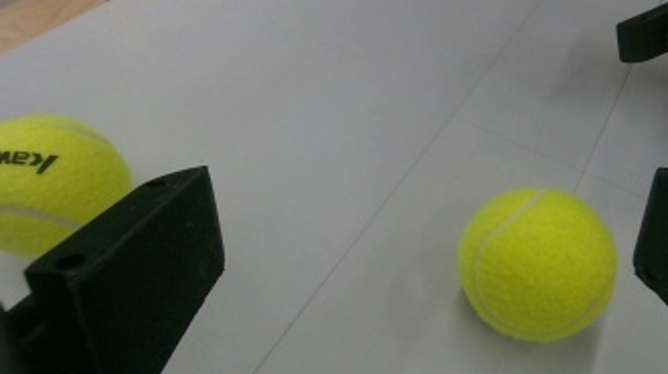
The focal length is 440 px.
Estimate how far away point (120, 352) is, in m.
0.063
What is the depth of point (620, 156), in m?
0.286
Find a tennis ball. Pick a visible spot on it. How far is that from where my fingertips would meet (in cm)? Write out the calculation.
Where the fingertips would meet: at (419, 203), depth ≈ 10.8 cm
Tennis ball: at (535, 255), depth ≈ 16.7 cm
Ahead = object depth − fingertip depth = 16.7 − 10.8 = 5.9 cm
Right of the fingertips ≈ 4.7 cm
Down from the fingertips ≈ 1.7 cm
Distance = √(ahead² + right² + down²) = √(5.9² + 4.7² + 1.7²) = 7.7 cm
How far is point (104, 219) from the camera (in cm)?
7.1
